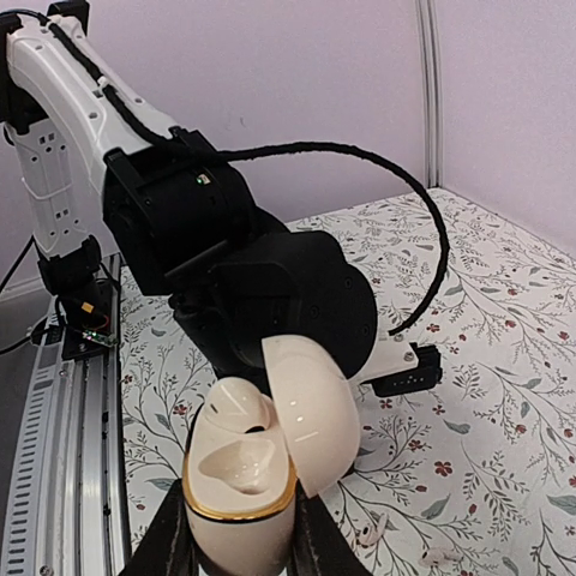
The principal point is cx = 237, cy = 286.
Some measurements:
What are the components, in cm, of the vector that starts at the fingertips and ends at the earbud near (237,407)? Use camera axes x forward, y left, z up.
[-0.6, 0.1, 2.6]
